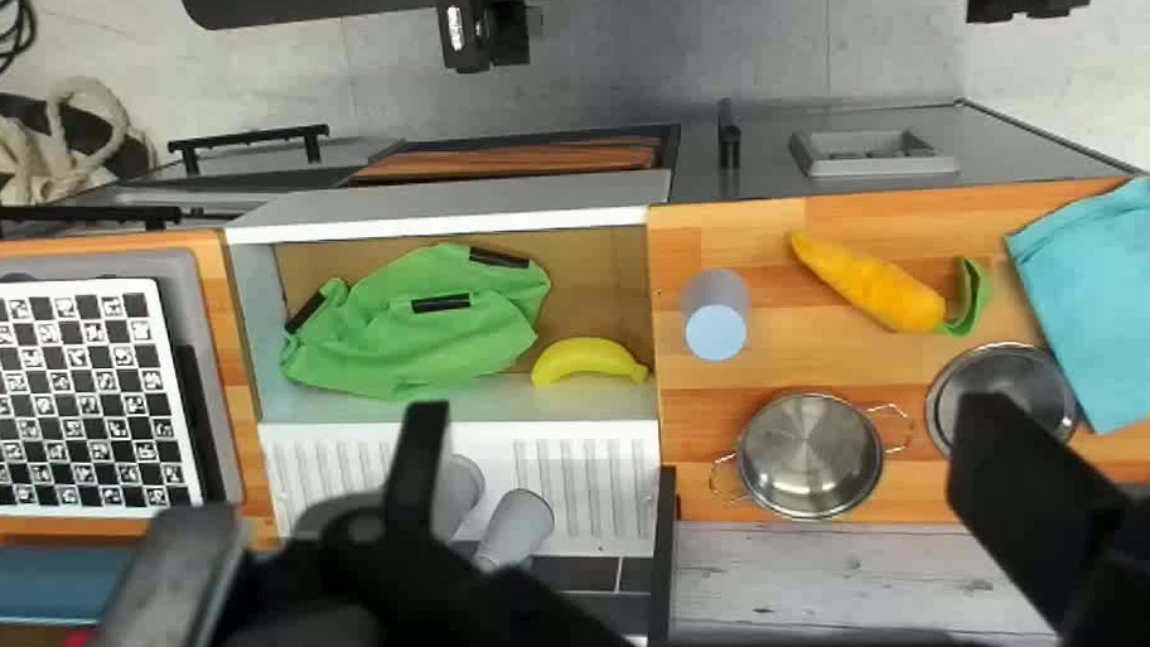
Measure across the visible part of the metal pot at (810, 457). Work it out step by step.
Physical span: about 9.5 cm
Edge pixels: (800, 520), (819, 393)
Span in pixels = sqrt((819 - 800)^2 + (520 - 393)^2) = 128 px
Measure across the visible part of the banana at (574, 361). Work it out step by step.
Physical span: about 8.7 cm
Edge pixels: (534, 363), (636, 359)
Span in pixels = sqrt((636 - 534)^2 + (363 - 359)^2) = 102 px
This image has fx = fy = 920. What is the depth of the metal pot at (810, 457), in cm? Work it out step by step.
Distance from the camera = focal length * physical span / span in pixels = 920 * 9.5 / 128 = 68.3 cm
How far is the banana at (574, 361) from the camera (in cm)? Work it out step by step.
Distance from the camera = focal length * physical span / span in pixels = 920 * 8.7 / 102 = 78.5 cm
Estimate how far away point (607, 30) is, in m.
1.160
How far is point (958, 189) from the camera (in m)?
0.607
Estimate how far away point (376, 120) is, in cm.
127.1
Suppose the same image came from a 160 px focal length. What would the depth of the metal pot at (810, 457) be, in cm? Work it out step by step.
Distance from the camera = focal length * physical span / span in pixels = 160 * 9.5 / 128 = 11.9 cm
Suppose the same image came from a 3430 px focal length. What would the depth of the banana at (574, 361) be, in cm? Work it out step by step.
Distance from the camera = focal length * physical span / span in pixels = 3430 * 8.7 / 102 = 292.6 cm
